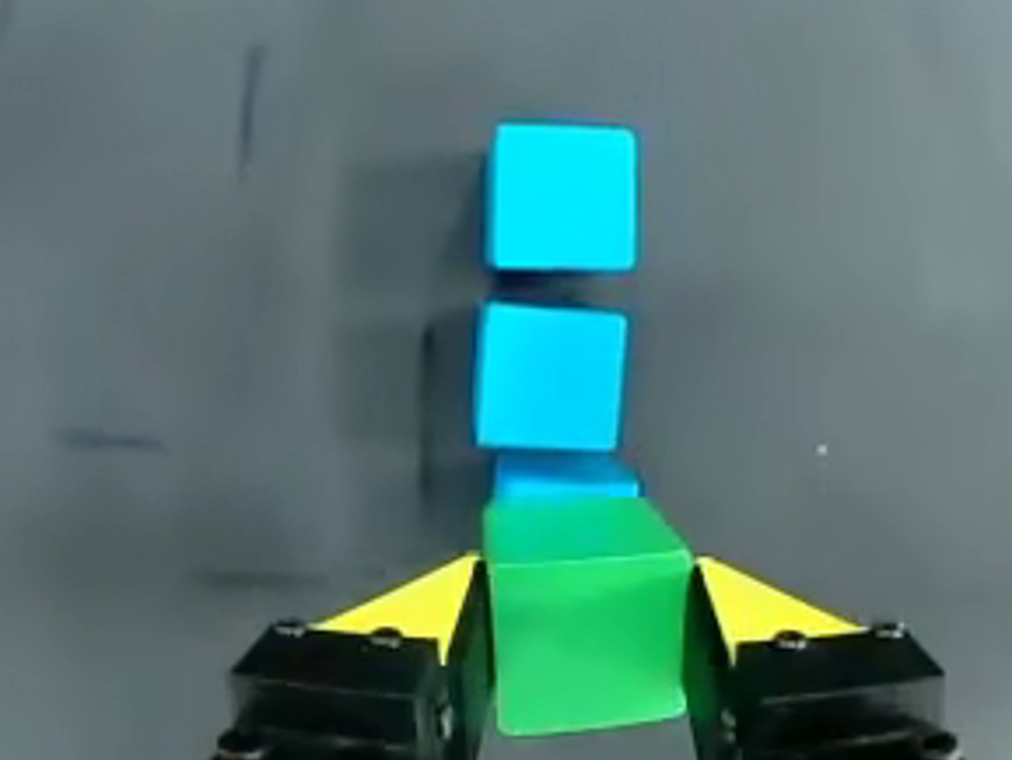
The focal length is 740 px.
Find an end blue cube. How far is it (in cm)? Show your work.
Position in the image: (565, 183)
Edge pixels: (488, 197), (635, 197)
Apparent size = 635 - 488 = 147 px
Real size ≈ 3.1 cm
Depth = focal length * real size / apparent size = 740 * 3.1 / 147 = 15.6 cm
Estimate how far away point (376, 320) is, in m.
0.176
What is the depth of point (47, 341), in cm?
15.8
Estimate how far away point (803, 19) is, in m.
0.198
